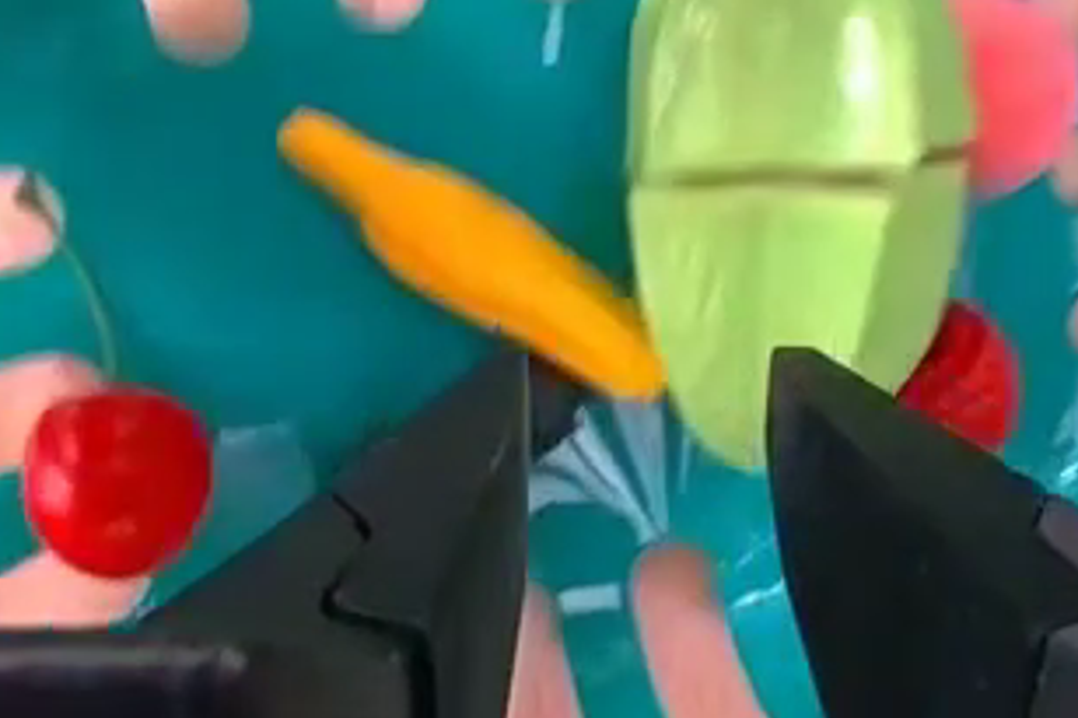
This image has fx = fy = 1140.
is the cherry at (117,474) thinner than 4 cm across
Yep.

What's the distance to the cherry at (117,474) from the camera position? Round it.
Measured from the camera, the cherry at (117,474) is 15 cm away.

